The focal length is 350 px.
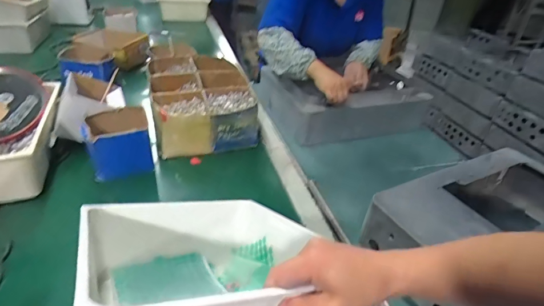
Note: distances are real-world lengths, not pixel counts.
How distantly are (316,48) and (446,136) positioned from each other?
3.606 ft

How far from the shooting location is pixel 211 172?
3.103ft

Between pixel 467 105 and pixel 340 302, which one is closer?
pixel 340 302

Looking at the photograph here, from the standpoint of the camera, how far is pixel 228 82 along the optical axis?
1.09 metres

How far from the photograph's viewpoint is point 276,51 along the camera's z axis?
101.1 centimetres

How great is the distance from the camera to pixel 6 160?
677 mm

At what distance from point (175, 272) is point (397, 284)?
36.4 centimetres

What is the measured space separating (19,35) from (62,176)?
2.964 ft

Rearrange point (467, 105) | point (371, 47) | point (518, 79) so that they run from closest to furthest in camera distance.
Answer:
1. point (371, 47)
2. point (518, 79)
3. point (467, 105)

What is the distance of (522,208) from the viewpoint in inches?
32.63

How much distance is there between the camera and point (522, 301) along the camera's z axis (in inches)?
11.76

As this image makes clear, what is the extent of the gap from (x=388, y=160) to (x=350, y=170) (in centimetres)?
11.8

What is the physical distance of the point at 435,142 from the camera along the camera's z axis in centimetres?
105.3

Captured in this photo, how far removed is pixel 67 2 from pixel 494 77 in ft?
7.25

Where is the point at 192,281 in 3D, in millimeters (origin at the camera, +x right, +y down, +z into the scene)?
(-118, 190, 525)

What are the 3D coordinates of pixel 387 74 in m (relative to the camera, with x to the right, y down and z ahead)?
(0.456, -0.311, 1.403)

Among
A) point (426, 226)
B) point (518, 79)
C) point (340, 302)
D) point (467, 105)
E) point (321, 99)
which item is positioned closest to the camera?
point (340, 302)

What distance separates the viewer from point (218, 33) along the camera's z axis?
1727mm

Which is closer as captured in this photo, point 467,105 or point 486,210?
point 486,210

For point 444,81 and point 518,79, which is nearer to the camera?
point 518,79

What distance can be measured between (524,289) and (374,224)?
0.33 m

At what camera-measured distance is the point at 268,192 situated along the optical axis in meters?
1.01

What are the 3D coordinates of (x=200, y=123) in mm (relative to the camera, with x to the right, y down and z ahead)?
(-174, -73, 861)
